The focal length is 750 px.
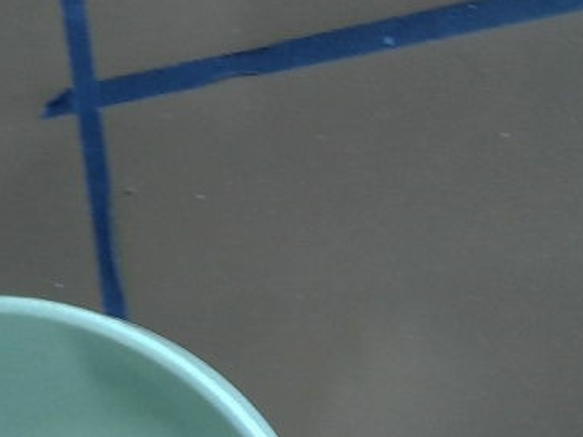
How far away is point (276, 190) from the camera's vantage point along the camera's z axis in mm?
259

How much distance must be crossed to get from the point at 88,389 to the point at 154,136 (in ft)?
0.363

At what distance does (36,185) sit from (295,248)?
10.5cm

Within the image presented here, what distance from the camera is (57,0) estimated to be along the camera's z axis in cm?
28.0

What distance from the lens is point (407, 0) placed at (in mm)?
245

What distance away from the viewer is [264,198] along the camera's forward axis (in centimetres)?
26.0

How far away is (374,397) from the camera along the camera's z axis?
25.1 cm

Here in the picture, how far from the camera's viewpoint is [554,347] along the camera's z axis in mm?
235

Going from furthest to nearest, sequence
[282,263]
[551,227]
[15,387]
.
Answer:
[282,263]
[551,227]
[15,387]

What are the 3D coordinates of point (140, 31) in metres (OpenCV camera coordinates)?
(-0.055, -0.068, 0.271)

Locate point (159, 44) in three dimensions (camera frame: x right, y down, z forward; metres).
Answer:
(-0.048, -0.063, 0.269)

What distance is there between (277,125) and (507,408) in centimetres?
11.9

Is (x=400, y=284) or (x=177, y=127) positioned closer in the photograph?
(x=400, y=284)

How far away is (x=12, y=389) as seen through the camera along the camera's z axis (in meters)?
0.187

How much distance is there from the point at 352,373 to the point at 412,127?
85 millimetres

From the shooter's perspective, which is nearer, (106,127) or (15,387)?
(15,387)

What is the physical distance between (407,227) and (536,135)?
0.162 feet

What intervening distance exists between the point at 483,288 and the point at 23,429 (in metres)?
0.143

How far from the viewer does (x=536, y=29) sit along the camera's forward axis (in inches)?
9.27

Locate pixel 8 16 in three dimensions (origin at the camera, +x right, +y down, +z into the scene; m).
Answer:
(-0.109, -0.078, 0.286)

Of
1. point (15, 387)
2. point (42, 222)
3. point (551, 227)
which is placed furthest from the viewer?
point (42, 222)

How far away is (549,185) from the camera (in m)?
0.235

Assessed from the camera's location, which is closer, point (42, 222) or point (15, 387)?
point (15, 387)
